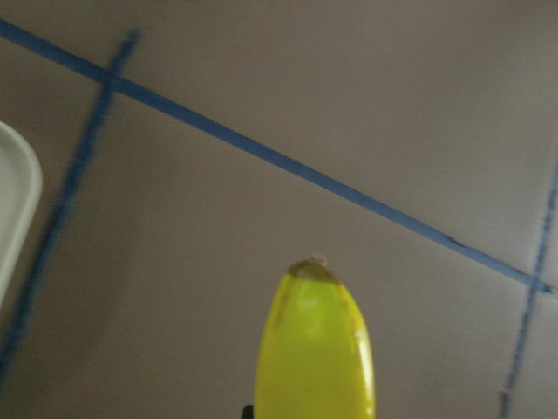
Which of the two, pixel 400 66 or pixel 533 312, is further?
pixel 533 312

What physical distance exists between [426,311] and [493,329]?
3.18 inches

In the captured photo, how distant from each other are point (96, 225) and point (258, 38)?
0.173 m

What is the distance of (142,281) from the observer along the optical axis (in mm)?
266

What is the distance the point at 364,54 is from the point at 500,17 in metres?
0.163

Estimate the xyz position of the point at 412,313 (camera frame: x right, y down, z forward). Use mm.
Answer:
(112, 86, 342)

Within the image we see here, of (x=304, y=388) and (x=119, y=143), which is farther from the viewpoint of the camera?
(x=119, y=143)

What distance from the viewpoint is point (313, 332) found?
0.132 meters

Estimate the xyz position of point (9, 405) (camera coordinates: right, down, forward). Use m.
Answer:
(-0.159, 0.114, 0.237)

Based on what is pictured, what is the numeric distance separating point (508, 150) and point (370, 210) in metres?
0.166

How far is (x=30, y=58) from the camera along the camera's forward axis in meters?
0.243

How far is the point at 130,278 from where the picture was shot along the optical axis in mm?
263

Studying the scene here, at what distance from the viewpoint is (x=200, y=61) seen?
0.921ft

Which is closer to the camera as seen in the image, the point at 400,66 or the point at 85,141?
the point at 85,141

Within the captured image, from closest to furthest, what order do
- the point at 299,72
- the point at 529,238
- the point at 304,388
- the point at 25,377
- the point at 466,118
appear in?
the point at 304,388 → the point at 25,377 → the point at 299,72 → the point at 466,118 → the point at 529,238

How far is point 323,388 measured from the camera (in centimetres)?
13.0

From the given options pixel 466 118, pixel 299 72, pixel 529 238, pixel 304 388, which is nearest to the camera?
pixel 304 388

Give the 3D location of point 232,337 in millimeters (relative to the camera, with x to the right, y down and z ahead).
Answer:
(-33, 88, 286)

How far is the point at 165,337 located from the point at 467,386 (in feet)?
0.888

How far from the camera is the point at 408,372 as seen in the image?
13.34 inches

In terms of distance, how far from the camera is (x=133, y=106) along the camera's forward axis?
0.868 feet

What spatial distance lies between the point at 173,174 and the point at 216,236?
0.171 feet

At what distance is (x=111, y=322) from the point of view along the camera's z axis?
0.258 meters
